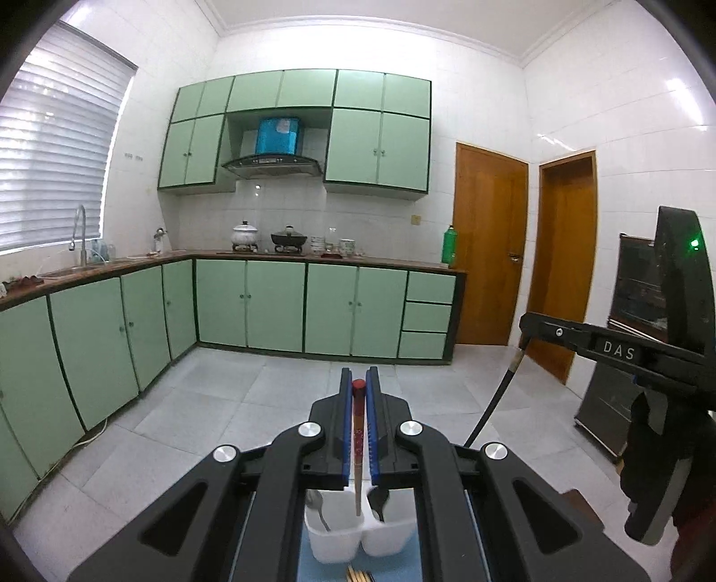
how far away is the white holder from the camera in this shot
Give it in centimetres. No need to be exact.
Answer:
around 25 cm
